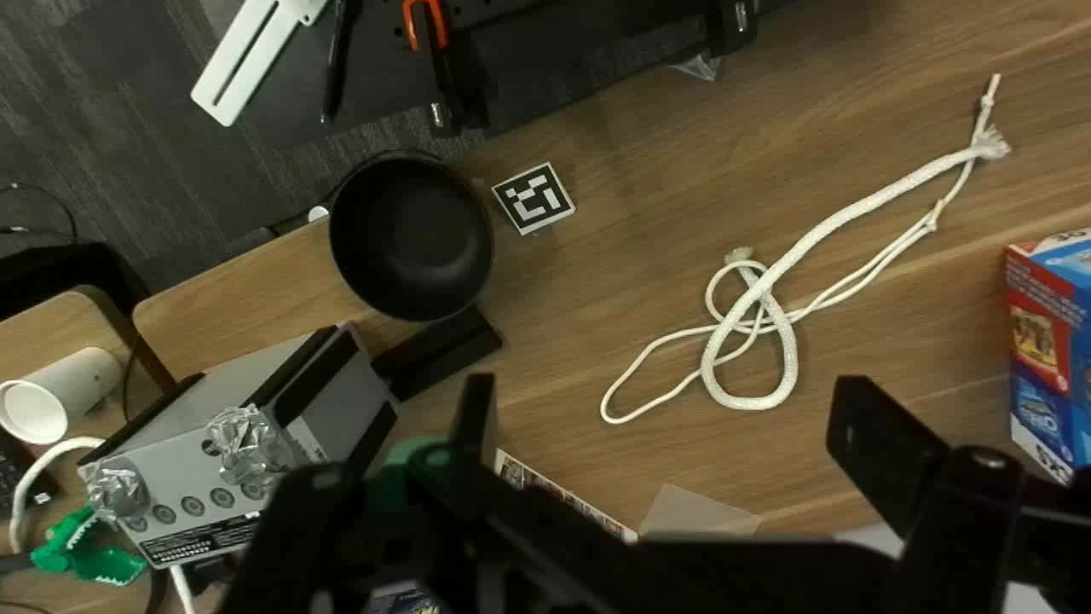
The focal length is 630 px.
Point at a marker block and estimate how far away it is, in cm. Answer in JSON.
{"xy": [534, 198], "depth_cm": 65.1}
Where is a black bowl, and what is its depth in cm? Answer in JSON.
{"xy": [414, 239], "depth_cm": 70.0}
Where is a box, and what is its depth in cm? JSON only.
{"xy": [1044, 341], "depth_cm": 60.0}
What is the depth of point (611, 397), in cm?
75.7
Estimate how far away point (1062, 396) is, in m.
0.598
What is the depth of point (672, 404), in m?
0.749
